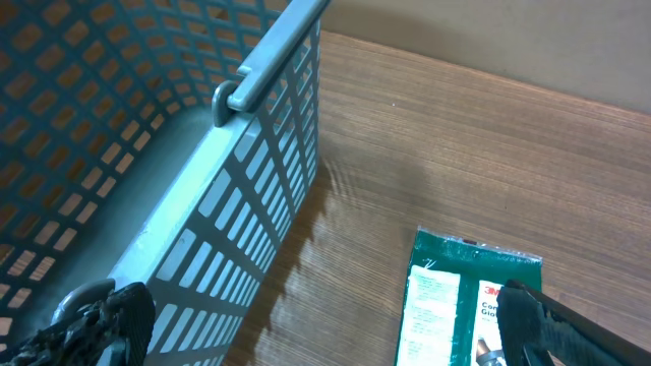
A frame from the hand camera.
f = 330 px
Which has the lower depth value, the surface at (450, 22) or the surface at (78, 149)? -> surface at (78, 149)
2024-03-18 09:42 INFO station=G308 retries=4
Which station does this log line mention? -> G308
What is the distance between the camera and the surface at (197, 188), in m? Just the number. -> 0.142
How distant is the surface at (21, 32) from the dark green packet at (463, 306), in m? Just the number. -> 0.482
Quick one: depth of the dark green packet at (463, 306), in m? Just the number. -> 0.345
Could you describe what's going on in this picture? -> A large grey-green plastic basket with slotted sides stands on a brown wood-grain surface, with a plain pale wall or panel behind it. To the right lies a dark green packet with white printed areas and a 3M logo. Dark gripper parts poke in along the bottom edge of the view.
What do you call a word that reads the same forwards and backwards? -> It's called a palindrome.
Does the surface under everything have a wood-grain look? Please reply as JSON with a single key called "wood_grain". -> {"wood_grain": true}
